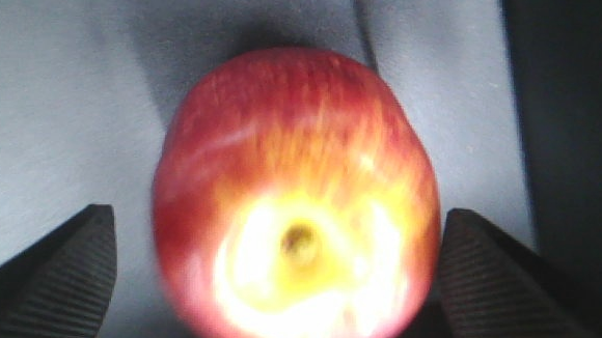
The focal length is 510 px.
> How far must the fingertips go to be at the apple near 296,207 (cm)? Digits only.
1.7
